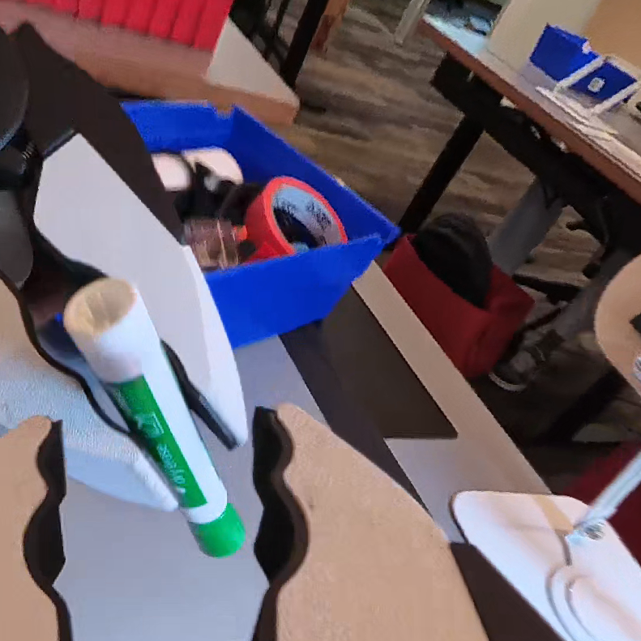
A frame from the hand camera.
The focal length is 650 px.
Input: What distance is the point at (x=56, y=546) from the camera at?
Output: 9.0 cm.
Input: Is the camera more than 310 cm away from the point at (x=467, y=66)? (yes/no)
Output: No.
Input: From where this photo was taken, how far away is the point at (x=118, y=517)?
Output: 35.6 cm.
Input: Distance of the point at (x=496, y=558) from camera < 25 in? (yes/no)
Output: Yes.
